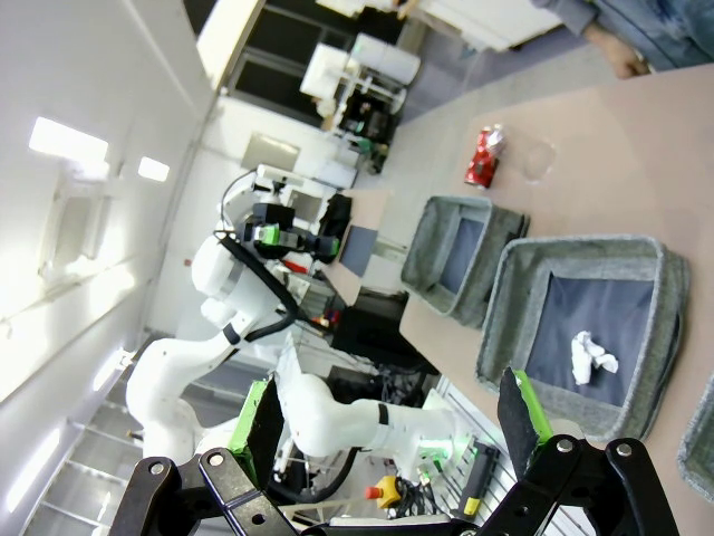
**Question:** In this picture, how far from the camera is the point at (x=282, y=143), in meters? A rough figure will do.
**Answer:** Around 5.54 m.

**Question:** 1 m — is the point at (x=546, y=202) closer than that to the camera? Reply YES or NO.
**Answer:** YES.

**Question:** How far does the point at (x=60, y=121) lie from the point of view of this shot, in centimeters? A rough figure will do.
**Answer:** Around 191 cm.

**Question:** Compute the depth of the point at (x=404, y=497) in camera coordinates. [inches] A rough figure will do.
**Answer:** Around 39 in.

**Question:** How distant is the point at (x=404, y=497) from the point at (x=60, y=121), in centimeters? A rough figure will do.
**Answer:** Around 270 cm.

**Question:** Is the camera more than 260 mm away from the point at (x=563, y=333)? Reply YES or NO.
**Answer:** YES.

